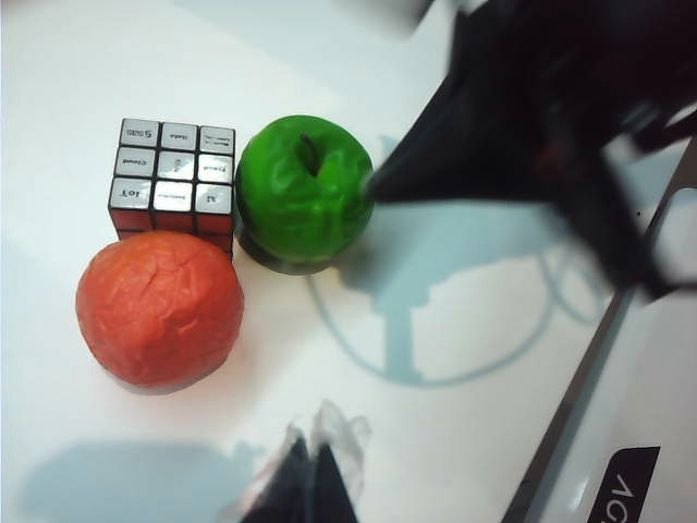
Toward which side of the image, left or right, must the orange fruit @ column 160, row 299 move to be horizontally centred? -> Right
To bring the apple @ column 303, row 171 to the orange fruit @ column 160, row 299, is the motion to the right or to the left in the image? -> Left
Where the cube @ column 172, row 179 is the reference, is the apple right or left of it in the photo? -> Right
In the image, to move the apple to the orange fruit @ column 160, row 299, is the direction down or up? -> Down
Answer down or up: on screen, which way is the orange fruit @ column 160, row 299 from the cube @ column 172, row 179? -> Down
